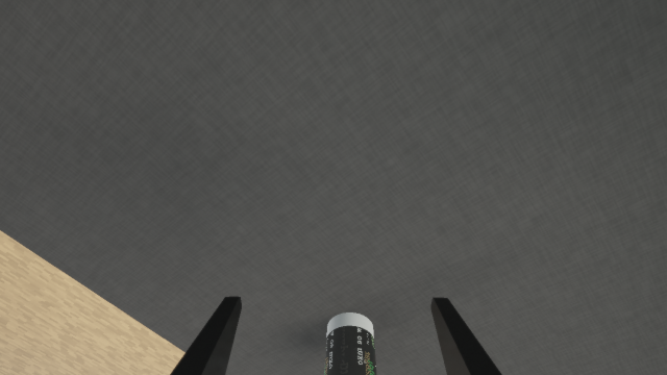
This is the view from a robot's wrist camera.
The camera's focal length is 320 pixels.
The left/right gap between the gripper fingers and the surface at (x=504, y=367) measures 0.180 meters to the right.
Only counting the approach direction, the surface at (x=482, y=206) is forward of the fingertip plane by 0.133 meters.
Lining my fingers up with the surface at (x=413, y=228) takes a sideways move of 0.063 meters to the right.
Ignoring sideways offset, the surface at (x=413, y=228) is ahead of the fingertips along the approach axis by 0.135 meters.
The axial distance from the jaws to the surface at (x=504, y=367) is 0.136 meters.
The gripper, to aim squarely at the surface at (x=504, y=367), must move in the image down.
